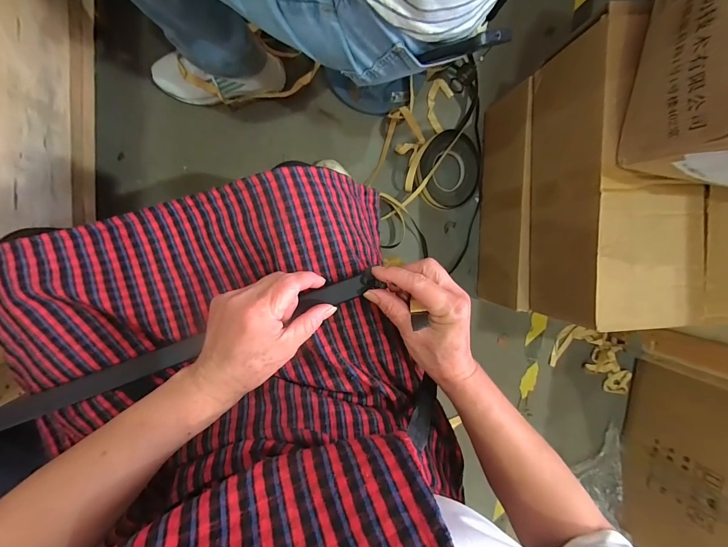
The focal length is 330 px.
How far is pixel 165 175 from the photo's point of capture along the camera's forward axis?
696mm

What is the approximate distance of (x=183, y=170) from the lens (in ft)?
2.305

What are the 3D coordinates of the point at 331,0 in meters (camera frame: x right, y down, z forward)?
(-0.031, -0.262, 0.321)

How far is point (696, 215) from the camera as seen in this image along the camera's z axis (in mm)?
503

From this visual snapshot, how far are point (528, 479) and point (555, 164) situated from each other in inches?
19.74

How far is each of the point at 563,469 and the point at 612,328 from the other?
11.31 inches

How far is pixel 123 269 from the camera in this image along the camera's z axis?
12.58 inches

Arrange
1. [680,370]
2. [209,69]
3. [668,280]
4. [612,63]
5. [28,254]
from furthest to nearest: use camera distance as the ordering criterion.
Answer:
[680,370] → [209,69] → [668,280] → [612,63] → [28,254]

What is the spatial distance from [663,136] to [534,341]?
56.4 cm

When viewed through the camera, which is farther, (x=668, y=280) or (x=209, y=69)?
(x=209, y=69)

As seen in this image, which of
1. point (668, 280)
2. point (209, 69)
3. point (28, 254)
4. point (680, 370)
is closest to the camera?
point (28, 254)

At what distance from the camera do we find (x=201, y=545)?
16.3cm

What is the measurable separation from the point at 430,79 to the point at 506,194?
31.3 cm

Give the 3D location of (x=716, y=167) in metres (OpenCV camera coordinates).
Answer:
(0.395, -0.119, 0.375)

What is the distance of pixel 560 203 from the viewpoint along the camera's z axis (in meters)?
0.561

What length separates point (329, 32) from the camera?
34.0 centimetres

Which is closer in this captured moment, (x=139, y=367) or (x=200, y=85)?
(x=139, y=367)

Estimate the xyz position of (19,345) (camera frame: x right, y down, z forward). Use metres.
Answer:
(-0.310, 0.065, 0.301)

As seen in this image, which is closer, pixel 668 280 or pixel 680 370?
pixel 668 280

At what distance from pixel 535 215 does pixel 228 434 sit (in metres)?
0.599

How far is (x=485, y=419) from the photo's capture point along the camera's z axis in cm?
28.6

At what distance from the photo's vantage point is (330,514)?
0.169m

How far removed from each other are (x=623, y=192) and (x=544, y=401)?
0.597 m
